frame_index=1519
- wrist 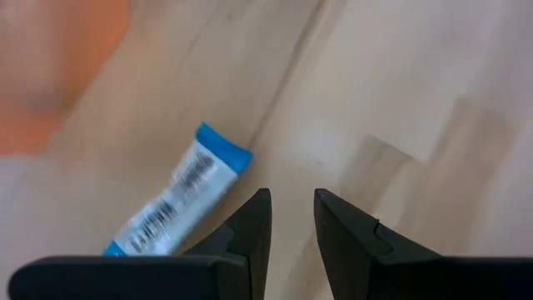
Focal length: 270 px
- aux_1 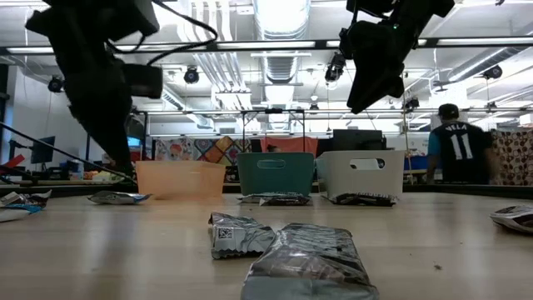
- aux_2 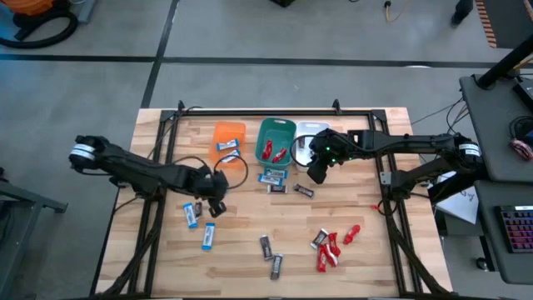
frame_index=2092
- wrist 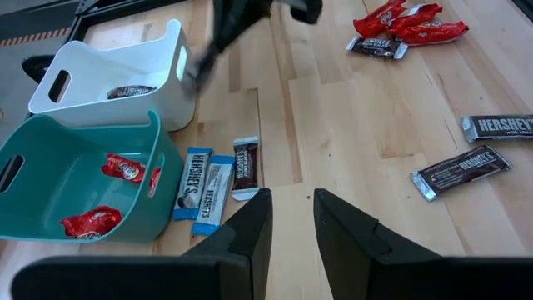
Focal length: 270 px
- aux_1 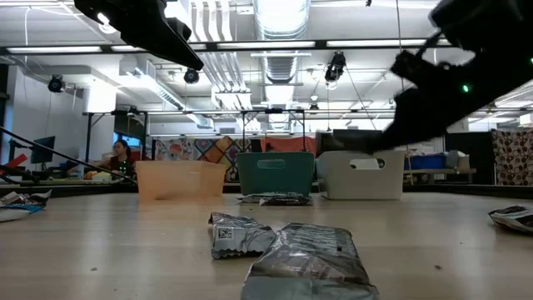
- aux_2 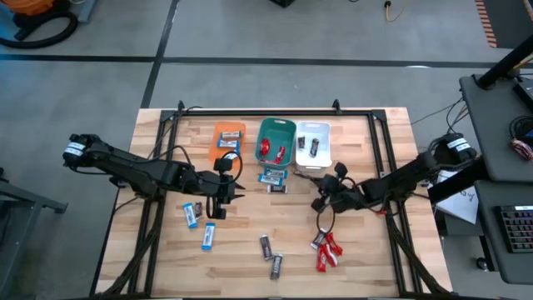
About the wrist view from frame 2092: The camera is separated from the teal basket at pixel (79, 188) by 35.6cm.
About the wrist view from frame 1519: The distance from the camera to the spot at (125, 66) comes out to 15.7cm.
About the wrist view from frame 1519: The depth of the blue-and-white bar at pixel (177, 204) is 14.4cm.
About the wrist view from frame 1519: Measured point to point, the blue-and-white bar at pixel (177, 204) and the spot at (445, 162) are 15.9cm apart.
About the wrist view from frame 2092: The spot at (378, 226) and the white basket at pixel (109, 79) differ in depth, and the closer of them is the spot at (378, 226).
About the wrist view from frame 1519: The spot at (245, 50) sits 16.0cm from the camera.
